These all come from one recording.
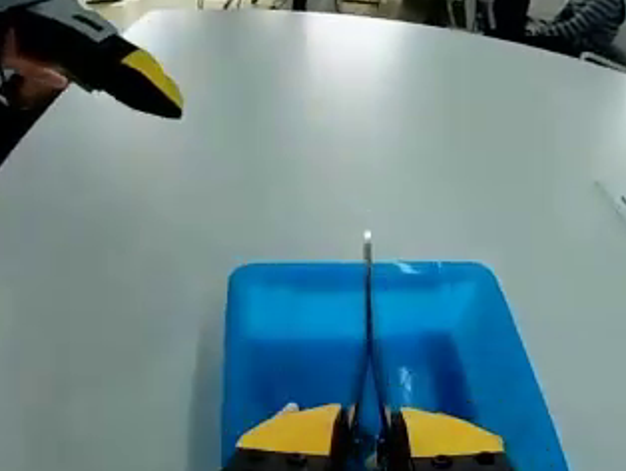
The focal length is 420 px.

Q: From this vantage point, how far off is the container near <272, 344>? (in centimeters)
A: 20.3 cm
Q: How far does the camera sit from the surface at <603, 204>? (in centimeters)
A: 32.2 cm
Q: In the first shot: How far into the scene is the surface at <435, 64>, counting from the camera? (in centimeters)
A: 51.9 cm
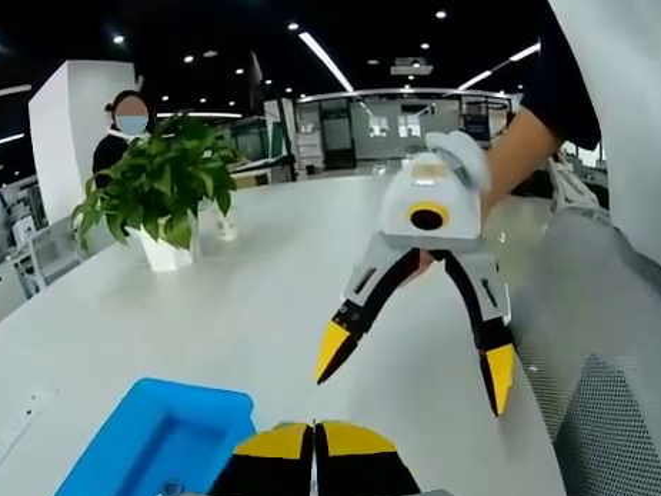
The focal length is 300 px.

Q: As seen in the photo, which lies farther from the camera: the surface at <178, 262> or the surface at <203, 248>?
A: the surface at <203, 248>
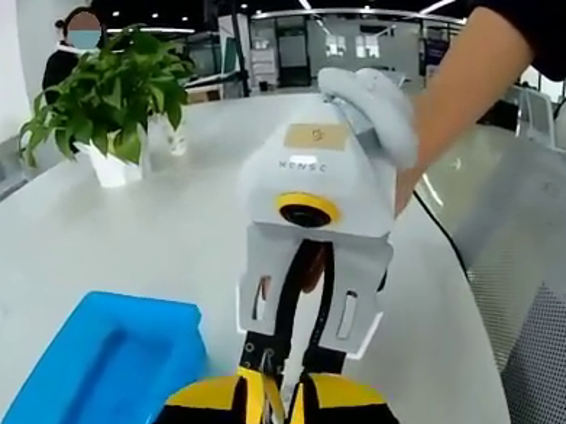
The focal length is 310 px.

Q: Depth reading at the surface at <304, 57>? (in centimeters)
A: 550.4 cm
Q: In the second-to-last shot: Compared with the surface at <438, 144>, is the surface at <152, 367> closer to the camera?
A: no
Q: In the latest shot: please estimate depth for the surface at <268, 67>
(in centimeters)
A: 570.1 cm
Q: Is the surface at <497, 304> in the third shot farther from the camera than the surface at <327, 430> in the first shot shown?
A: yes
